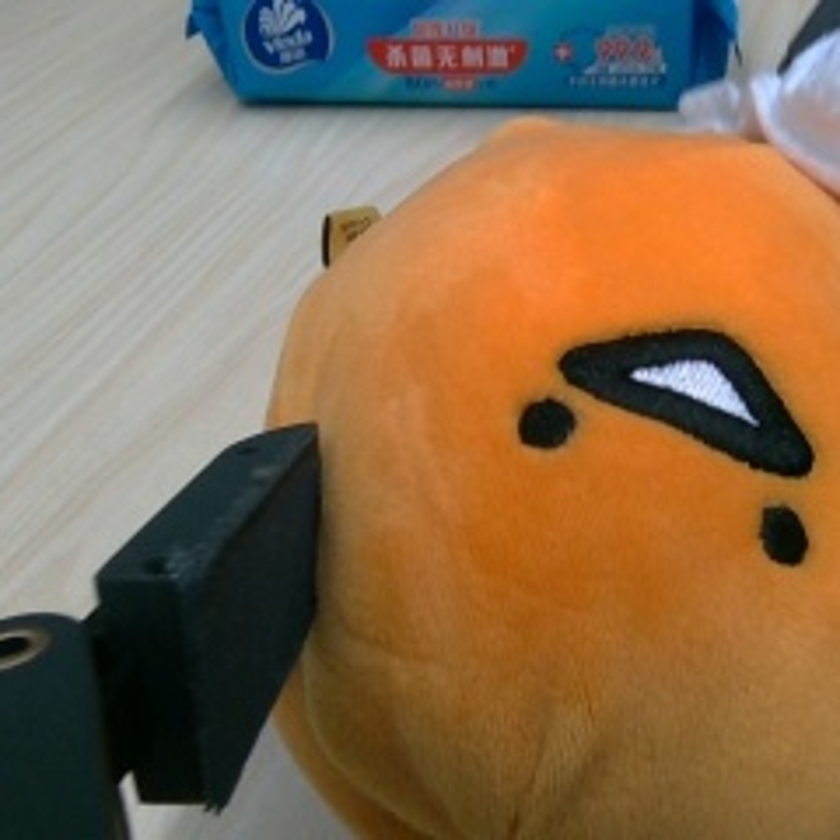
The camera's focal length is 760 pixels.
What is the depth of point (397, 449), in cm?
8.2
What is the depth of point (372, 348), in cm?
8.7
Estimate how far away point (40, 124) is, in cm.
31.3
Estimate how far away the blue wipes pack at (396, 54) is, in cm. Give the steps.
True size ≈ 20.0 cm
Endpoints: (215, 54), (726, 54)
Size in the image = 726 - 215 = 511 px
Distance from the camera = focal length * true size / size in the image = 760 * 20.0 / 511 = 29.7 cm
